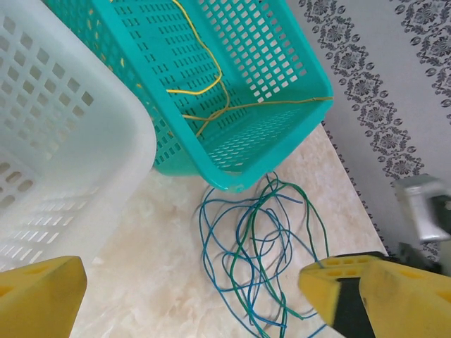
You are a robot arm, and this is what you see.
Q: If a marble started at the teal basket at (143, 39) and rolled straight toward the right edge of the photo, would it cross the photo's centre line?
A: yes
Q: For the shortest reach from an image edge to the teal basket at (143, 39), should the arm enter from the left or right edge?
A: left
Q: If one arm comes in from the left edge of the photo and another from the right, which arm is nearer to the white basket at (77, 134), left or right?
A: left
